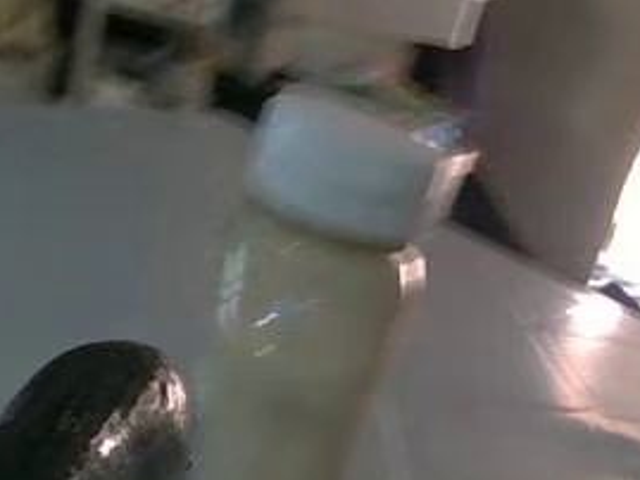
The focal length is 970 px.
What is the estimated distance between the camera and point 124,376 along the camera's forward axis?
0.283 ft

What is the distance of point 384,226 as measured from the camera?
0.637 feet

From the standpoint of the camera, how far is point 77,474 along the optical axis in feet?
0.24

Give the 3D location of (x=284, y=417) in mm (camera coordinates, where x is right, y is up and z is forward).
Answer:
(-7, -37, 203)

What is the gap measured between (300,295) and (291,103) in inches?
1.51

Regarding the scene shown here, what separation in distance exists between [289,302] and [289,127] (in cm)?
3.5

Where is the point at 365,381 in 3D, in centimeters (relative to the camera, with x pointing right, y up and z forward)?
(1.0, -3.0, 20.2)

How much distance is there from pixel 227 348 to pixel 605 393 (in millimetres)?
352

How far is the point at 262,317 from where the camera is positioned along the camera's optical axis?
0.20 metres

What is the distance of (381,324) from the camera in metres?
0.20

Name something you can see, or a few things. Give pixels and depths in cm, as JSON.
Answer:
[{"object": "bottle", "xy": [296, 388], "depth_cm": 20.2}]

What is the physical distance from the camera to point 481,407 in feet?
1.46

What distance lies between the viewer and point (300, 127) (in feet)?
0.64

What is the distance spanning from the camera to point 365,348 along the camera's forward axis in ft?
0.65

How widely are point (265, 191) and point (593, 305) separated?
0.51m
